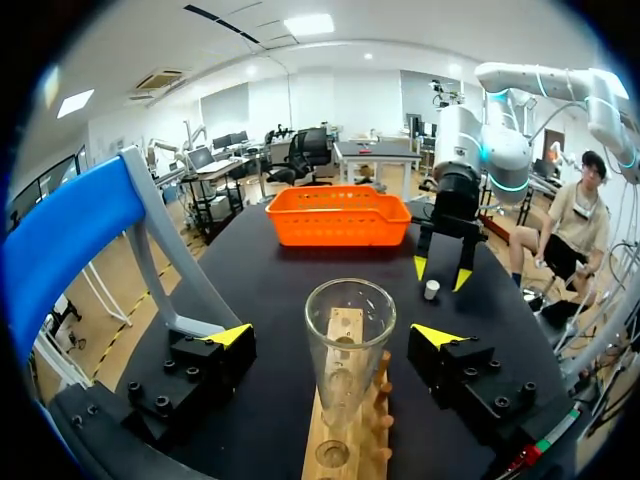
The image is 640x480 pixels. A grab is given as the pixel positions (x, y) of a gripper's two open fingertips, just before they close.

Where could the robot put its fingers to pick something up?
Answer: [[418, 289], [441, 297]]

